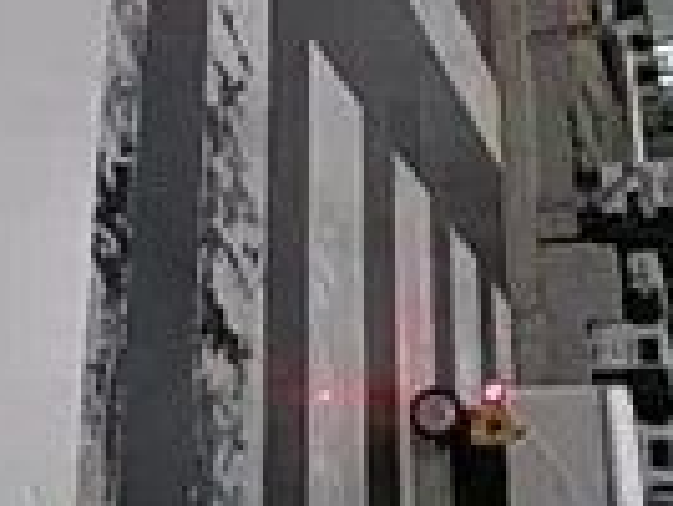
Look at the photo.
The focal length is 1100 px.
Question: Which one is more in the foreground, pixel (518, 48) or pixel (306, 204)?
Answer: pixel (306, 204)

Question: Range to pixel (220, 265) in metres? Round it.
Answer: 2.6 metres

Question: is pixel (199, 366) closer than 1 metre to the camera
Return a boolean.
Answer: false

Question: Given pixel (361, 78) and pixel (270, 83), return the one farther from the camera.
Answer: pixel (361, 78)

Question: So how far away from us is pixel (402, 83) in this picture in metres? Round it.
Answer: 4.6 metres

